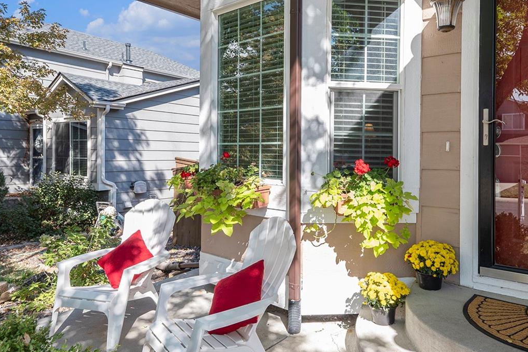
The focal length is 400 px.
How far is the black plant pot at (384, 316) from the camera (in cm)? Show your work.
Edges: (371, 316), (395, 316)
True size ≈ 16.1 cm
Apparent size = 395 - 371 = 24 px
Depth = focal length × true size / apparent size = 400 × 16.1 / 24 = 268.3 cm
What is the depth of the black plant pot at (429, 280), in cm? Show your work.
Edges: (416, 277), (442, 282)
True size ≈ 19.5 cm
Apparent size = √((442 - 416)² + (282 - 277)²) = 26 px
Depth = focal length × true size / apparent size = 400 × 19.5 / 26 = 300.0 cm
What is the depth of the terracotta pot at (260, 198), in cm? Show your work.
Edges: (265, 184), (259, 208)
True size ≈ 19.8 cm
Apparent size = √((265 - 259)² + (208 - 184)²) = 25 px
Depth = focal length × true size / apparent size = 400 × 19.8 / 25 = 316.8 cm
